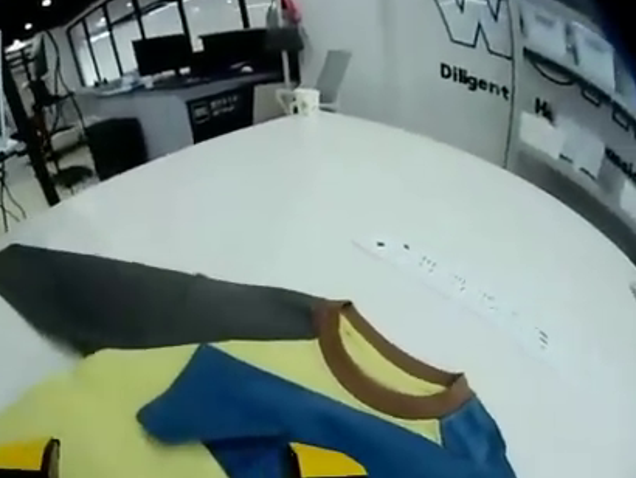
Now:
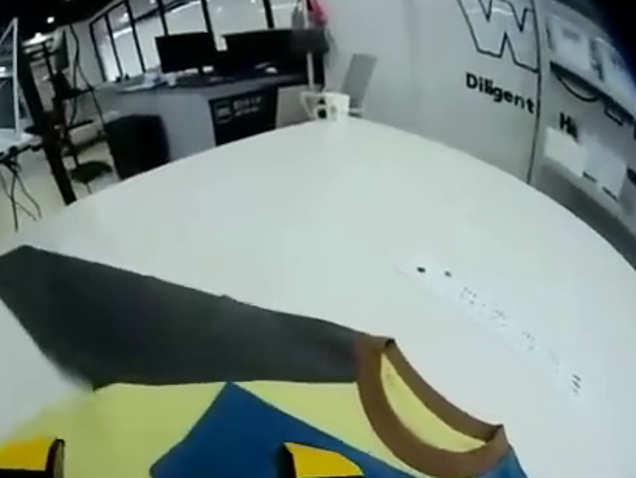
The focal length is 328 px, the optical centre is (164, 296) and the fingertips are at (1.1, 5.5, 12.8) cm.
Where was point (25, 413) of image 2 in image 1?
[21, 385]
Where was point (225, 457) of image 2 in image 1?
[202, 402]
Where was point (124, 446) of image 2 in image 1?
[112, 398]
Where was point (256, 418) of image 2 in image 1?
[229, 371]
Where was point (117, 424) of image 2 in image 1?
[105, 381]
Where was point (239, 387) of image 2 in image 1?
[213, 347]
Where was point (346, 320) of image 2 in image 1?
[308, 289]
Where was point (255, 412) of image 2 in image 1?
[227, 366]
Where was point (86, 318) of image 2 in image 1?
[74, 301]
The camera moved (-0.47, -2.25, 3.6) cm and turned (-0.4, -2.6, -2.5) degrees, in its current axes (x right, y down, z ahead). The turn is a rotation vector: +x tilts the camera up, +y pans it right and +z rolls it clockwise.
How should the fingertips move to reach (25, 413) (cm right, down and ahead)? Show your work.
Same point in image 1: (21, 385)
Lens distortion: too large to triangulate
Estimated depth ≈ 23.3 cm
Right of the camera ≈ -11.1 cm
Down from the camera ≈ 9.3 cm
From the fingertips = (right, down, depth) − fingertips = (-11.1, 9.3, 23.3) − (1.1, 5.5, 12.8) = (-12.2, 3.8, 10.5) cm
Would the fingertips close on that exact spot? no
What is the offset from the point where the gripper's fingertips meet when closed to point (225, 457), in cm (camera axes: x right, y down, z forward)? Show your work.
Same point in image 1: (202, 402)
Lens distortion: too large to triangulate
Estimated depth ≈ 17.7 cm
Right of the camera ≈ 3.7 cm
Down from the camera ≈ 9.6 cm
From the fingertips = (right, down, depth) − fingertips = (3.7, 9.6, 17.7) − (1.1, 5.5, 12.8) = (2.6, 4.1, 4.9) cm
Would the fingertips close on that exact spot? no
